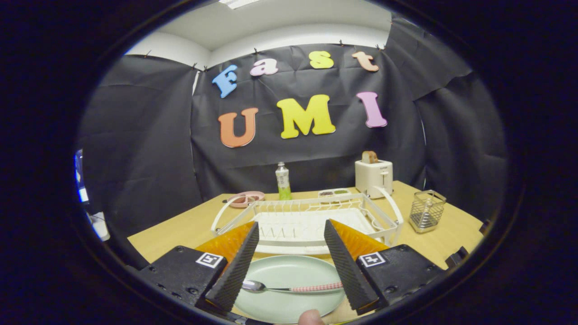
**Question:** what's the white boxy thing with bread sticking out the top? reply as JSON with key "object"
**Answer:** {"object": "toaster"}

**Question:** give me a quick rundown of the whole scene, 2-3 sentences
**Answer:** A light wooden table holds a white dish rack, a toaster with bread in it, a clear bottle with green at the bottom and a wire basket. In front, a pale green plate with a spoon on it sits between the gripper's jaws. Black cloth hangs behind, with colourful letters spelling "Fast UMI".

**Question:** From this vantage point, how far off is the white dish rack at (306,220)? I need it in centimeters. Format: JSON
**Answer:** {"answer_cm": 42.6}

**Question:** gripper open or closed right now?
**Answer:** The gripper is open.

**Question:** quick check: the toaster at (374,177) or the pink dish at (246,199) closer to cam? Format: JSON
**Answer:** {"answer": "toaster"}

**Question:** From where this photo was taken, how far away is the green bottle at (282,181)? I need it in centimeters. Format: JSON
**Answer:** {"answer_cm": 64.7}

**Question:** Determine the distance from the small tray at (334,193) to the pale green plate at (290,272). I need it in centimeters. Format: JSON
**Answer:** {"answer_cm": 55.2}

